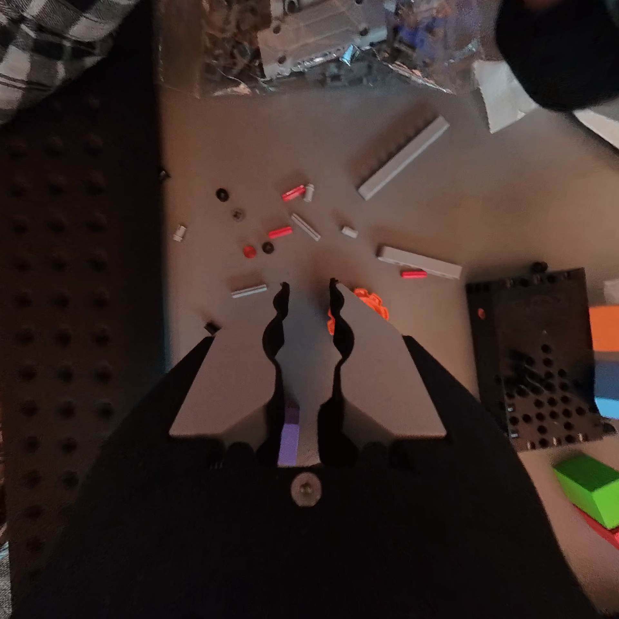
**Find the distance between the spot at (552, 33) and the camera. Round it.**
Looks like 5 cm.

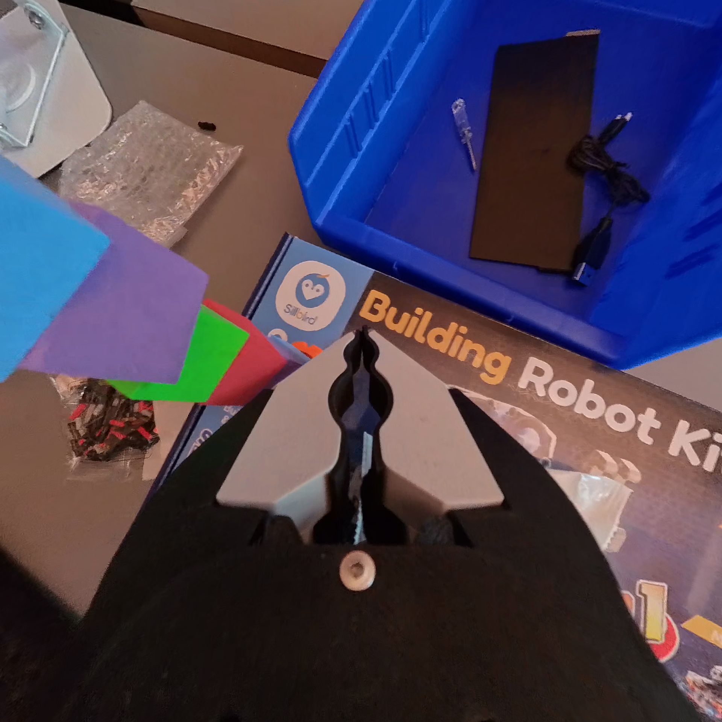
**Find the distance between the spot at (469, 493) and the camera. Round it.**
Looks like 7 cm.

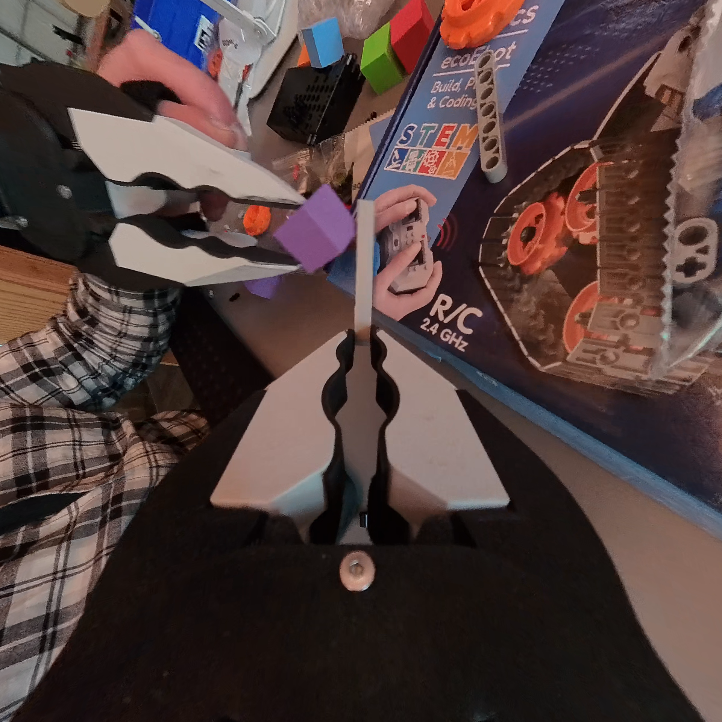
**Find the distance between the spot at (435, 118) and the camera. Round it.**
Looks like 14 cm.

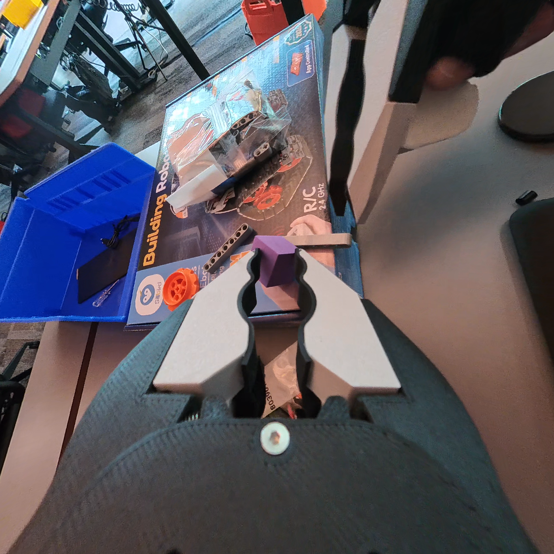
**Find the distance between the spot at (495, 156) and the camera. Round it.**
Looks like 19 cm.

